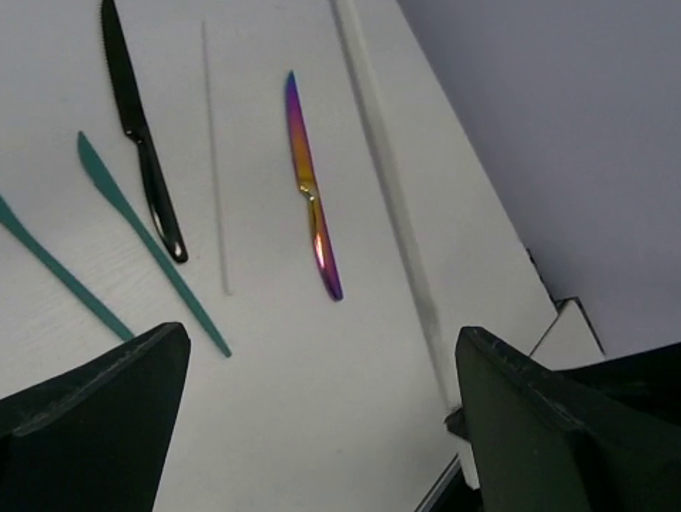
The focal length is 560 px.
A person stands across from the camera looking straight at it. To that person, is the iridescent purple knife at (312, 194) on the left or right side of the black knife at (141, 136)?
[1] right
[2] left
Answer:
2
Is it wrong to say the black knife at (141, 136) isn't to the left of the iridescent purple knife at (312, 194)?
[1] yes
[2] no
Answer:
1
